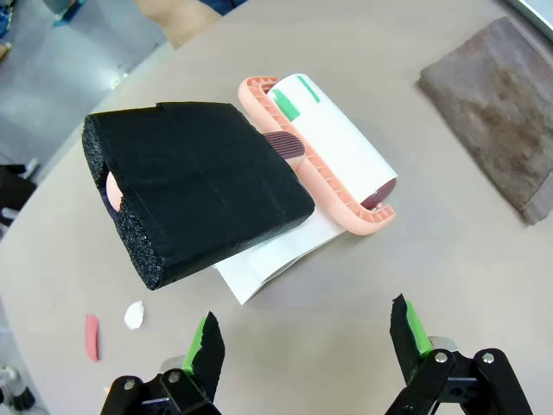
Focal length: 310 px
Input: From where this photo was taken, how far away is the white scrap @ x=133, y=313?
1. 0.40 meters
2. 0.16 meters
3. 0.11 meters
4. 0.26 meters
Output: 4
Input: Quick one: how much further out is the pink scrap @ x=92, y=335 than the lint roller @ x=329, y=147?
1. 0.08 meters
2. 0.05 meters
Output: 1
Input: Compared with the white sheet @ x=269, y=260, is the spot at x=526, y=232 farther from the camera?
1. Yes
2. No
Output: 1
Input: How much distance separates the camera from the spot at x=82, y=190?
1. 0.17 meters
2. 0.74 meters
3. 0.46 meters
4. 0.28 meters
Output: 4
